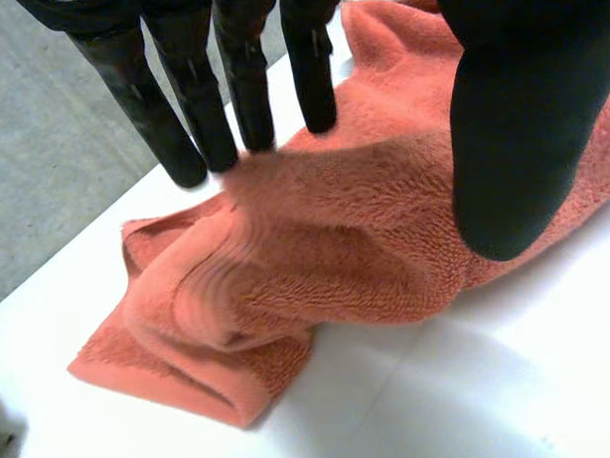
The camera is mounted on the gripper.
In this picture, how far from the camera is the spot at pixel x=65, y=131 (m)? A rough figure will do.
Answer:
Looks like 0.53 m.
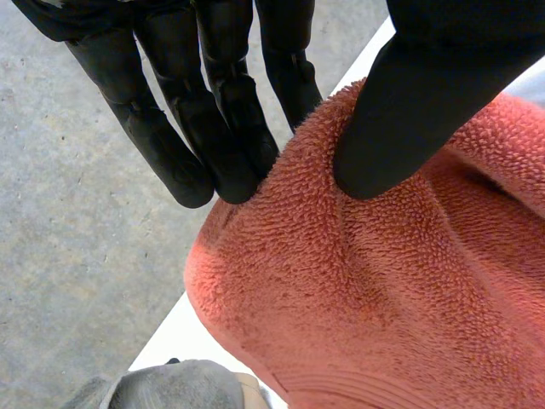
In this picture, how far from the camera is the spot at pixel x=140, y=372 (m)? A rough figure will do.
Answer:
Looks like 0.33 m.
